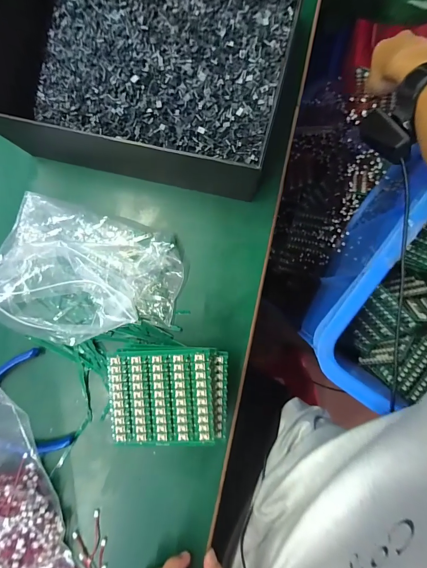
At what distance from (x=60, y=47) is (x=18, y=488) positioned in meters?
0.423

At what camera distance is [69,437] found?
30.0cm

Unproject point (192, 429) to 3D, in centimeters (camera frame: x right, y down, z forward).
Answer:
(-1.8, 12.4, 25.0)

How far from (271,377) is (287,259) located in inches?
13.92

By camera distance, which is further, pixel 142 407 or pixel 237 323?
pixel 237 323

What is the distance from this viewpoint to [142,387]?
0.820ft

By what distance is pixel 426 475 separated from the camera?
0.663 ft

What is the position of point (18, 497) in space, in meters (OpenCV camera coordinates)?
(-0.192, 0.210, 0.280)

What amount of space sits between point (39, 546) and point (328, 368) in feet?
1.136

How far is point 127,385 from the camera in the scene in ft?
0.827

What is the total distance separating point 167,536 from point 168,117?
410mm

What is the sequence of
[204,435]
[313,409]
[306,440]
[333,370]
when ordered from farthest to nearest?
[313,409]
[306,440]
[333,370]
[204,435]

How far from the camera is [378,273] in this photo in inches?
12.66

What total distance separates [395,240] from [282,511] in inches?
14.74

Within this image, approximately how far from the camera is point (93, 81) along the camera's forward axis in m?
0.258

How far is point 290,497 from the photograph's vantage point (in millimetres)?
395

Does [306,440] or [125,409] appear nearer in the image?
[125,409]

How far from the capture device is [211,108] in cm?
25.8

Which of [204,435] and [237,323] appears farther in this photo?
[237,323]

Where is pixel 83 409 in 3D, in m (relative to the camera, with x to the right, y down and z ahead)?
(-0.137, 0.133, 0.305)

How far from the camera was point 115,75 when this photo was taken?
0.255 metres

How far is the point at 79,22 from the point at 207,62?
4.80 inches

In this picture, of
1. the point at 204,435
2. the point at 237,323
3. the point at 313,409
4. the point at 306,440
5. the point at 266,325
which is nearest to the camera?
the point at 204,435
